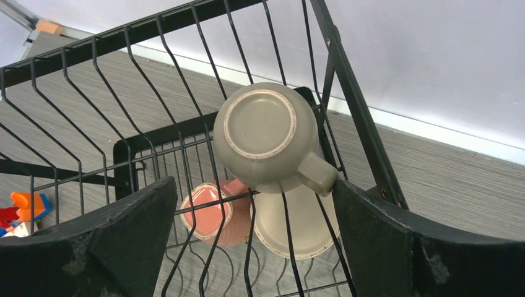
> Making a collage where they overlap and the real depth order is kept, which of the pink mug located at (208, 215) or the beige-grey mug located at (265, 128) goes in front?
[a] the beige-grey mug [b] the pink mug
a
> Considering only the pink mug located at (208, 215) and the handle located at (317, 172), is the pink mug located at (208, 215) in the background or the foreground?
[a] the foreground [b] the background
b
